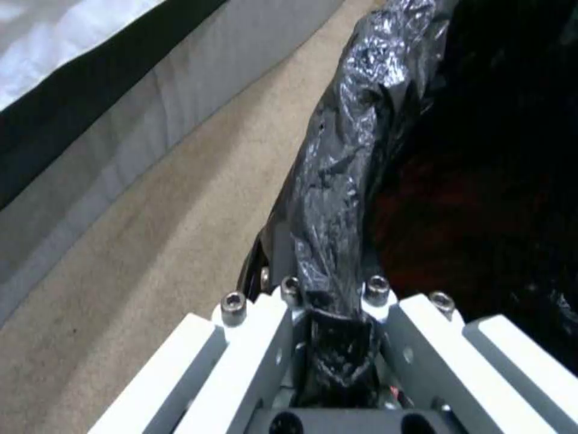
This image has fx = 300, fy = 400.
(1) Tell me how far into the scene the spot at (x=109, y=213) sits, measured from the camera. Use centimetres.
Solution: 51.4 cm
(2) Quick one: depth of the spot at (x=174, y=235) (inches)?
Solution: 20.0 in
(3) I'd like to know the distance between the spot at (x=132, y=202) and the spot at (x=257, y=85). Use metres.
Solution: 0.359 m
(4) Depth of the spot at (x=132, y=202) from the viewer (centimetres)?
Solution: 53.0 cm
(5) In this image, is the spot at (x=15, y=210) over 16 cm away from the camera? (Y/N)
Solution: Y
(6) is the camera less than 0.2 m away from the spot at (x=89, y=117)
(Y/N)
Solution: N
